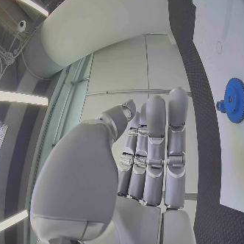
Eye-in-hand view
How far away from the viewer does the point at <93, 74> sit? Roughly is fine. About 1448 mm.
Work out which of the point at <61, 50> and the point at <67, 35> is closer to the camera. It looks like the point at <67, 35> is nearer.
Which one is deeper in the image, the point at <74, 114> or the point at <152, 50>? The point at <74, 114> is deeper.
Looking at this photo, is the point at <194, 129> or the point at <25, 170> farther from where the picture was taken? the point at <25, 170>
Can you estimate how far the point at <61, 50> is from the point at <93, 74>? Roughly is fine. They're about 567 mm apart.
